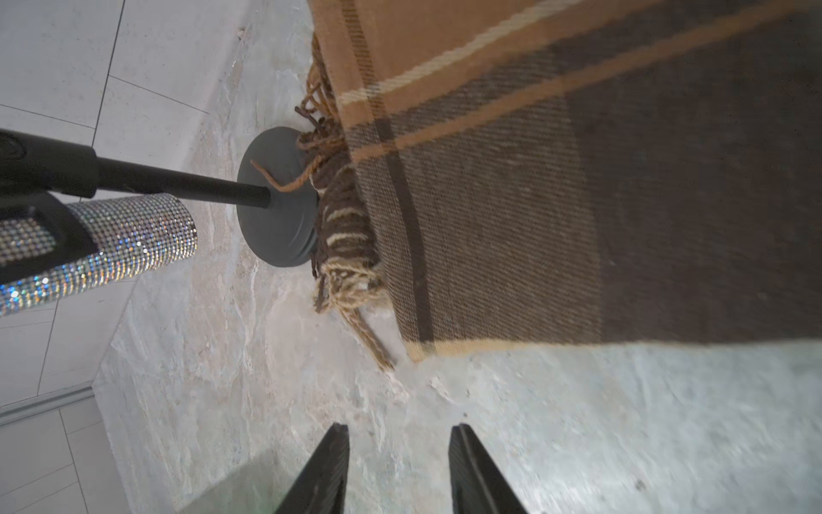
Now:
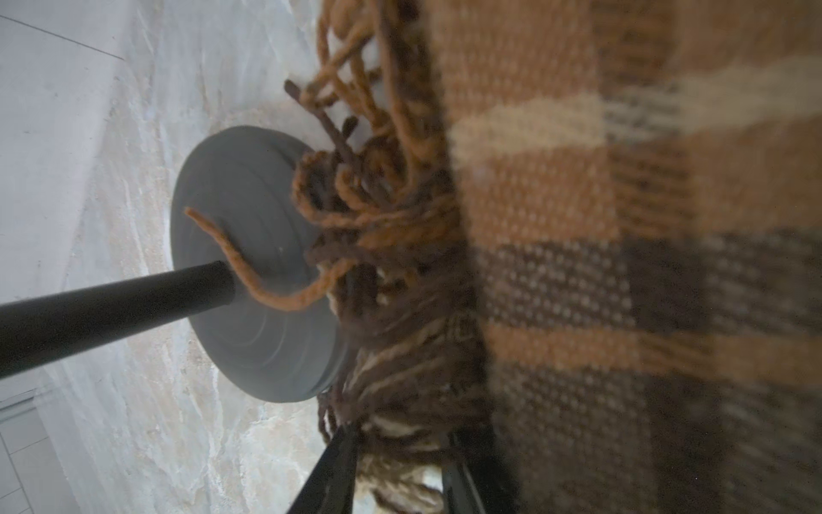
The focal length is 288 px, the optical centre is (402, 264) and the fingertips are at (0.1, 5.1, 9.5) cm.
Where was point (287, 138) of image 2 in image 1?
[296, 130]
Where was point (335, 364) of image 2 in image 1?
[316, 220]
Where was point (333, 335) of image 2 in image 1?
[315, 202]
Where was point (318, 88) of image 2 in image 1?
[305, 103]
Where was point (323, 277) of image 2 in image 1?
[307, 168]
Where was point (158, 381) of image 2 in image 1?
[212, 305]
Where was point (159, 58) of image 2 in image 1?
[234, 106]
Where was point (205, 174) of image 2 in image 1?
[259, 151]
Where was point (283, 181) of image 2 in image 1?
[293, 142]
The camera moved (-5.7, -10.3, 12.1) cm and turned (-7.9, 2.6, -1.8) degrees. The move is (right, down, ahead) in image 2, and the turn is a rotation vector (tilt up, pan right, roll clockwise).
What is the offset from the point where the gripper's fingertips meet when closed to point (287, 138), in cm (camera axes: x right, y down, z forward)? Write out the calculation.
In image 1: (296, 130)
Lens distortion: small, but non-square pixels can throw off triangulation
Estimated depth ≈ 11.6 cm
Right of the camera ≈ -4.6 cm
Down from the camera ≈ -4.7 cm
From the fingertips = (right, down, depth) − fingertips = (-4.6, -4.7, 11.6) − (0.1, 5.1, 9.5) = (-4.7, -9.8, 2.1) cm
Between the fingers? no
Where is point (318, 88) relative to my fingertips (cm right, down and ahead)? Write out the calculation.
In image 1: (305, 103)
Lens distortion: small, but non-square pixels can throw off triangulation
Estimated depth ≈ 10.3 cm
Right of the camera ≈ -3.0 cm
Down from the camera ≈ -5.9 cm
From the fingertips = (right, down, depth) − fingertips = (-3.0, -5.9, 10.3) − (0.1, 5.1, 9.5) = (-3.1, -11.0, 0.8) cm
Between the fingers? no
